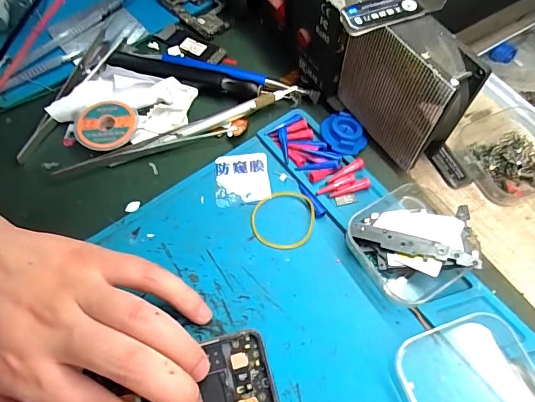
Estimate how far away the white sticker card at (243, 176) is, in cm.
28.0
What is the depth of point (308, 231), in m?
0.263
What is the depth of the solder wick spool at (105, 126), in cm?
30.0
